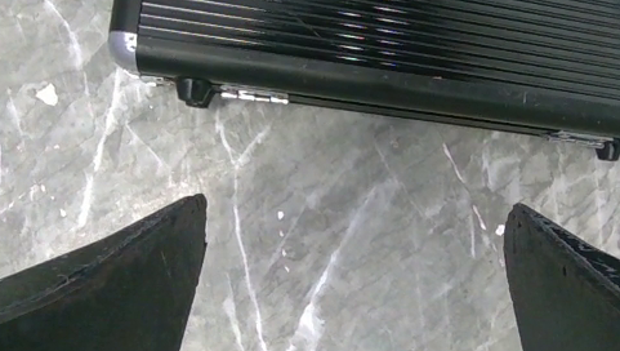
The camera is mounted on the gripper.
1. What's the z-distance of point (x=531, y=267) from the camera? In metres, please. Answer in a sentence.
The distance between the lens and point (x=531, y=267) is 0.119m.
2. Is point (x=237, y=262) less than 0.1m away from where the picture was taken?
no
